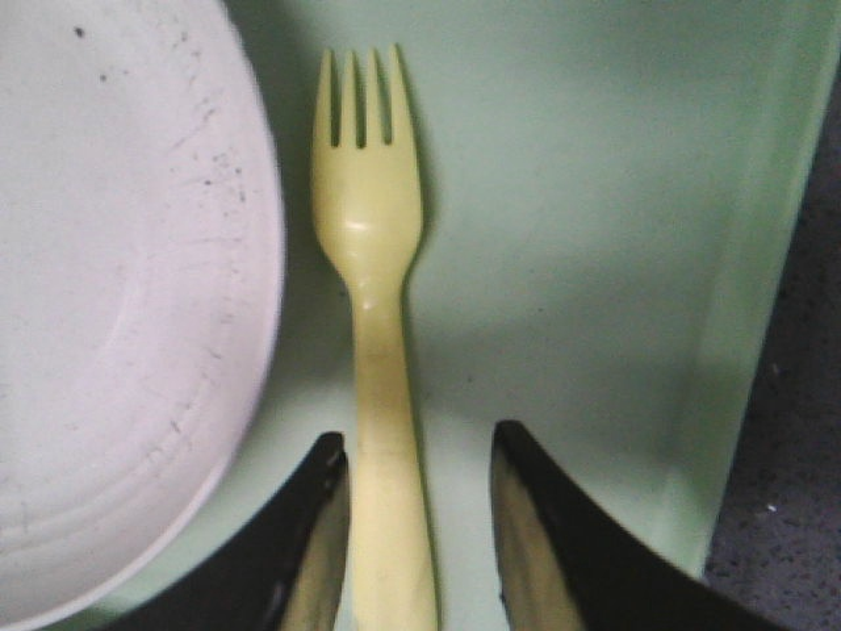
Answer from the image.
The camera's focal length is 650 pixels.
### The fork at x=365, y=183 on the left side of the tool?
Yes

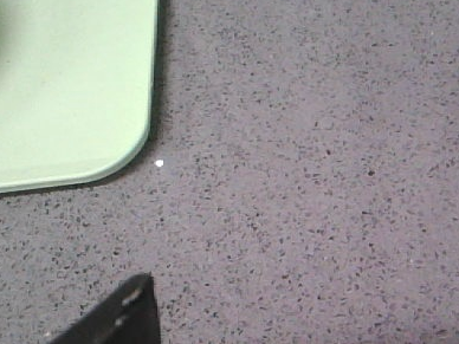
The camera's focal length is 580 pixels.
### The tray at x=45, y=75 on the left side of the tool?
Yes

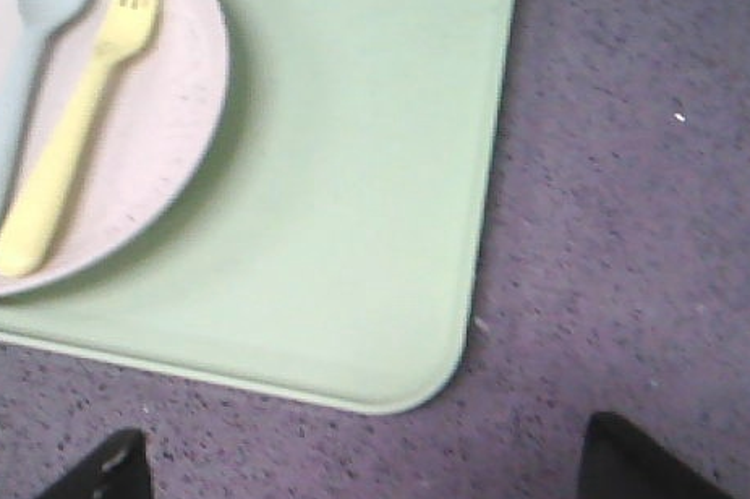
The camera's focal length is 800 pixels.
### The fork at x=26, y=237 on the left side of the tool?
Yes

